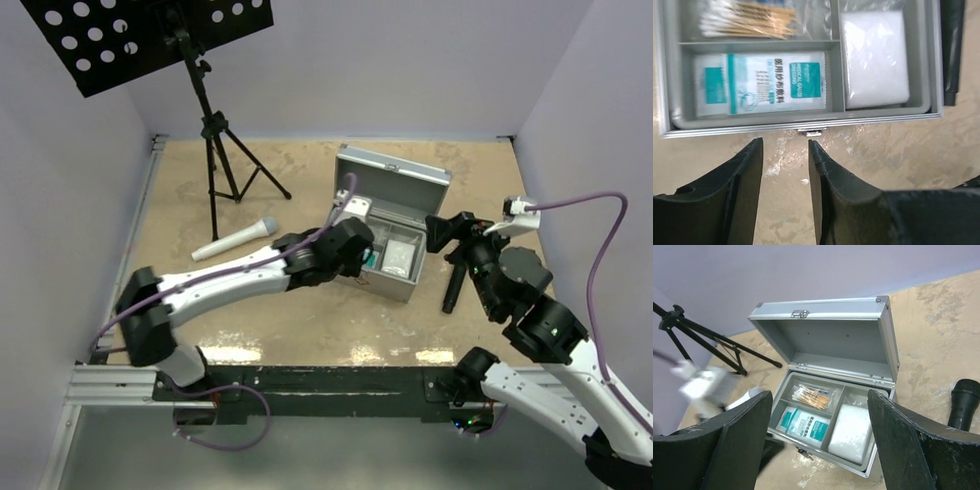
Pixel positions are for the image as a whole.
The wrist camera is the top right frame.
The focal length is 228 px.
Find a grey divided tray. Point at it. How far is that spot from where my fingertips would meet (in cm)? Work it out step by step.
Where the fingertips would meet: at (785, 144), depth ≈ 14.8 cm
Grey divided tray: at (836, 41), depth ≈ 21.3 cm
Forward = object depth - fingertip depth = 21.3 - 14.8 = 6.5 cm
Right of the fingertips ≈ 4.4 cm
Down from the fingertips ≈ -8.6 cm
Straight-line distance = sqrt(forward^2 + right^2 + down^2) = sqrt(6.5^2 + 4.4^2 + (-8.6)^2) = 11.6 cm
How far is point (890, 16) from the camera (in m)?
0.22
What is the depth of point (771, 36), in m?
0.22
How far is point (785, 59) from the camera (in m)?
0.23
